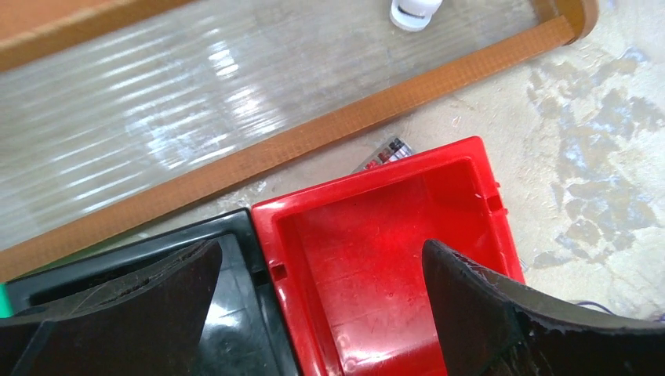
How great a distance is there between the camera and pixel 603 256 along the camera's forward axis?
10.87 inches

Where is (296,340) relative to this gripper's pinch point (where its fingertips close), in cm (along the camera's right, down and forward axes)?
(-1.2, 4.7, 1.4)

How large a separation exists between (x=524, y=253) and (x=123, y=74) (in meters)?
0.336

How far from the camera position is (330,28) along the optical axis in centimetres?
25.5

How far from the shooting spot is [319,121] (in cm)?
23.2

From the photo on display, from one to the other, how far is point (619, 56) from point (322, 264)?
30.1 cm

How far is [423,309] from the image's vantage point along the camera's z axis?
0.815ft

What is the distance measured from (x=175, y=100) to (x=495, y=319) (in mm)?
247

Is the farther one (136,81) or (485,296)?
(136,81)

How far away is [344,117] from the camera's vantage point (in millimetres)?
234

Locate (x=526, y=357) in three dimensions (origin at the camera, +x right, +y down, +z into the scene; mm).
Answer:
(39, 34, 69)

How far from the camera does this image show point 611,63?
0.279 m

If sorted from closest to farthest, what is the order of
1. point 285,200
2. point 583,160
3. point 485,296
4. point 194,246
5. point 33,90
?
point 485,296
point 194,246
point 285,200
point 33,90
point 583,160

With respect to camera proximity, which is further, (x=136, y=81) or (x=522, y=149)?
(x=522, y=149)

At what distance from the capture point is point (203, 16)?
0.812 feet

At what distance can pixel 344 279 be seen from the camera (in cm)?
24.3

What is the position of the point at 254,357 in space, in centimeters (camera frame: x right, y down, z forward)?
(-5.9, 11.9, 23.9)

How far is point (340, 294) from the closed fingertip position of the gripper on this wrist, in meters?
0.107

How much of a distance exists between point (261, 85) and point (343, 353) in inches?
8.11

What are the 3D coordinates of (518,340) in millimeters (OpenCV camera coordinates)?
(39, 32, 72)

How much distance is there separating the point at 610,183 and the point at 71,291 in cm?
38.0

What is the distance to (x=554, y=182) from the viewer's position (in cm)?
27.3

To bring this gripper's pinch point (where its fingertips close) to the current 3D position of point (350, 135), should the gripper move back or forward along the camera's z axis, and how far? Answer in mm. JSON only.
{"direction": "forward", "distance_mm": 88}

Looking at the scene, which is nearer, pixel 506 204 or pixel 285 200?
pixel 285 200

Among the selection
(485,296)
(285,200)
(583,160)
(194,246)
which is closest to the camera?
(485,296)

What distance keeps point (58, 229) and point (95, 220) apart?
2.4cm

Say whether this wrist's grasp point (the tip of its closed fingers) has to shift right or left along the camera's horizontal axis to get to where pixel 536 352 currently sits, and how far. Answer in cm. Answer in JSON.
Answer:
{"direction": "right", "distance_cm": 4.7}
